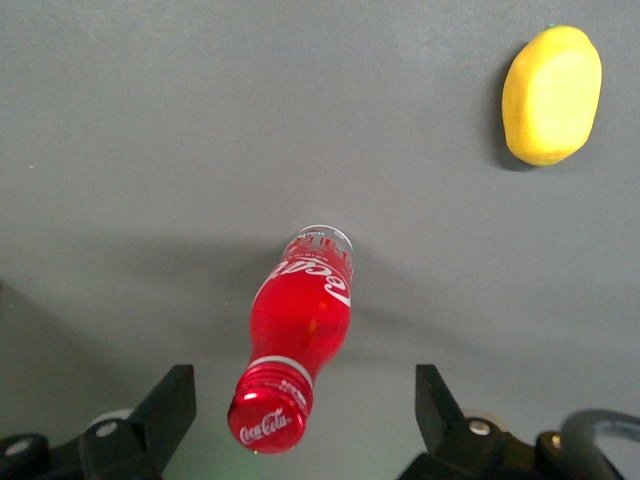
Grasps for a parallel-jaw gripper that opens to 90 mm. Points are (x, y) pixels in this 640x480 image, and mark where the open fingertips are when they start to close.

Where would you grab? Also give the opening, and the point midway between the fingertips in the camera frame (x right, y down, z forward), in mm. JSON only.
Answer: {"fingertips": [[247, 298], [319, 428]], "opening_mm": 62, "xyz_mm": [-15, 49, 149]}

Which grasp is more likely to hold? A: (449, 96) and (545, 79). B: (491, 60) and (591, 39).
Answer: B

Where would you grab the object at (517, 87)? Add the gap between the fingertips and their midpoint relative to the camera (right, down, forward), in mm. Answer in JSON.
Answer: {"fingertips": [[474, 103], [606, 97]], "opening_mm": 88, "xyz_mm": [148, -96, 262]}

